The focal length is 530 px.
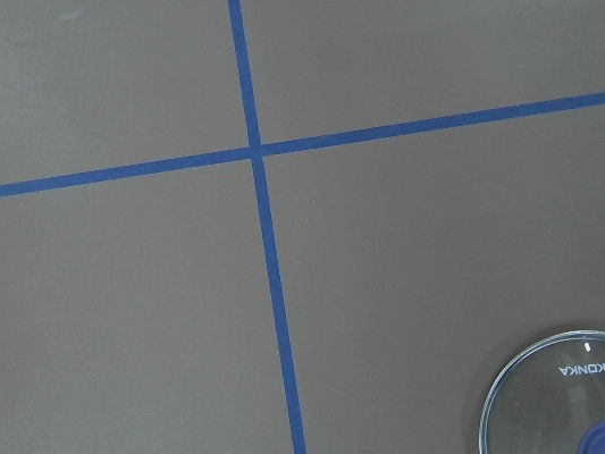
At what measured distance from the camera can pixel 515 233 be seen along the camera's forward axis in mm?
434

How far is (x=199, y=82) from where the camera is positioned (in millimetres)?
448

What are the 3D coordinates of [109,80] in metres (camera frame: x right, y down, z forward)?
(-0.165, -0.126, 0.450)

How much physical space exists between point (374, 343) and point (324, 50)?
9.81 inches

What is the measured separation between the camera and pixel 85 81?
17.75 inches

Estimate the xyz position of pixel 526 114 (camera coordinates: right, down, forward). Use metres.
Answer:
(0.187, -0.094, 0.437)

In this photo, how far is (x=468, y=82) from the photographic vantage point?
0.440 metres

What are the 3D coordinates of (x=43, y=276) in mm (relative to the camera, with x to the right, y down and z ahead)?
(-217, 41, 445)

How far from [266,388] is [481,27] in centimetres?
35.2

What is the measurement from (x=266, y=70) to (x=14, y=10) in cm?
22.7

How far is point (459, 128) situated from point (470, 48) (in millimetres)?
69

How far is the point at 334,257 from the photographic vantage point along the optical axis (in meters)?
0.438

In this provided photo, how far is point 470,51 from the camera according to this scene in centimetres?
44.1

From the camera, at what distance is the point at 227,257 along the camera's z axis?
0.441 m

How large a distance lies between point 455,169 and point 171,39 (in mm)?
265

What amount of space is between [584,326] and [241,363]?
11.12 inches

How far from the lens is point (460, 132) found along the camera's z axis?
0.439 meters

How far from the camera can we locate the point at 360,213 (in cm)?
43.9
